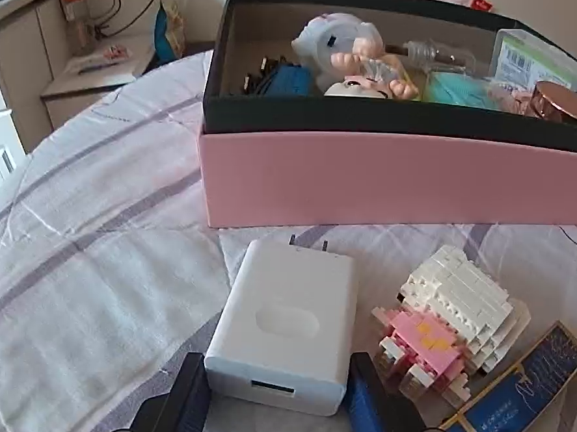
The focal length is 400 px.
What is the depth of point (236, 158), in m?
0.144
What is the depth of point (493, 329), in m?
0.108
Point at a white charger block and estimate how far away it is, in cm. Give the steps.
Location: (281, 344)
Edge pixels: (223, 313), (351, 339)
Apparent size = sqrt((351 - 223)**2 + (339 - 313)**2) = 131 px
Real size ~ 3.8 cm
Distance = focal length * real size / apparent size = 400 * 3.8 / 131 = 11.6 cm
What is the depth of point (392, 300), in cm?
14.3
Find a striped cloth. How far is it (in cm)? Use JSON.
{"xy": [75, 297], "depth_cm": 13.8}
